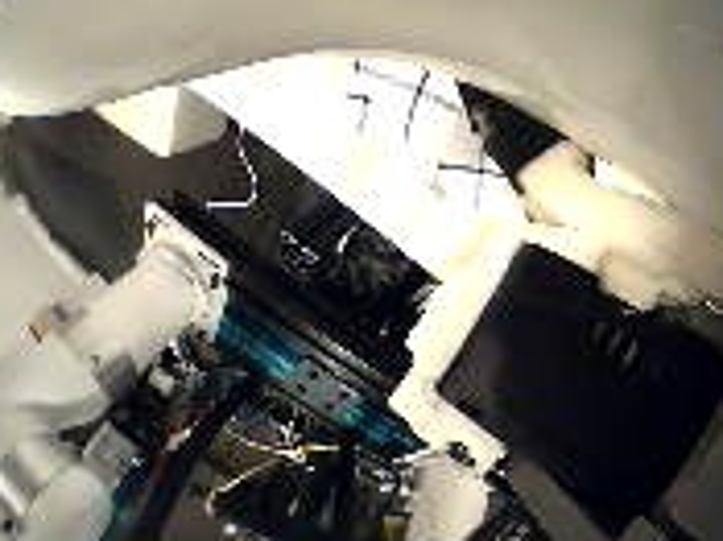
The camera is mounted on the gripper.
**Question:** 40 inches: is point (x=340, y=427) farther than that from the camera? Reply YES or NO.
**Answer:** NO

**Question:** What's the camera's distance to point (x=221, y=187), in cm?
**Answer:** 116.1

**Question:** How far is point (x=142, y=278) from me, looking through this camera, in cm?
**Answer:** 30.6

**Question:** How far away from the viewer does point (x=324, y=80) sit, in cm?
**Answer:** 25.2

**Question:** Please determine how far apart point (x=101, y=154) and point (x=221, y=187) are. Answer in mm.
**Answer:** 941

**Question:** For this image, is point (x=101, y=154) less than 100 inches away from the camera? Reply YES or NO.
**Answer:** YES

